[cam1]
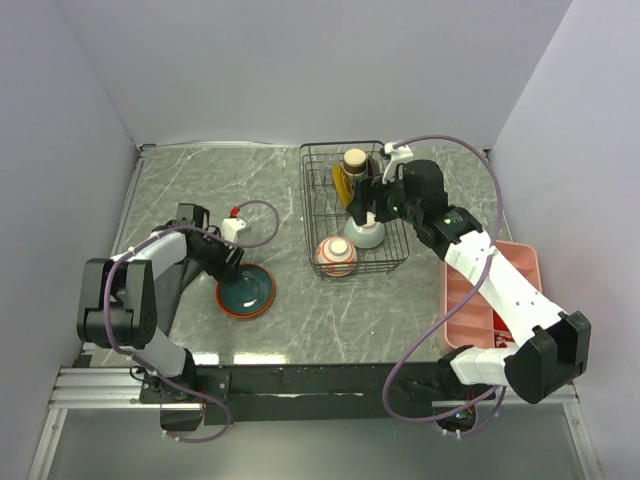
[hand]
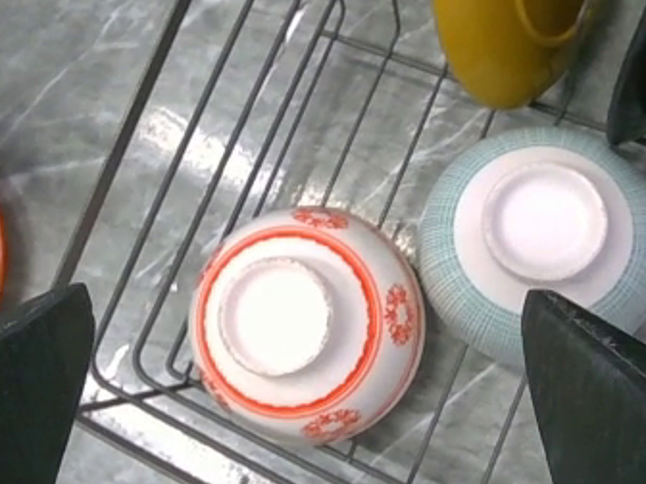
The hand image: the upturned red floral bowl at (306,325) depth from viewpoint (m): 0.304
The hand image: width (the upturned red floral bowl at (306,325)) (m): 0.105
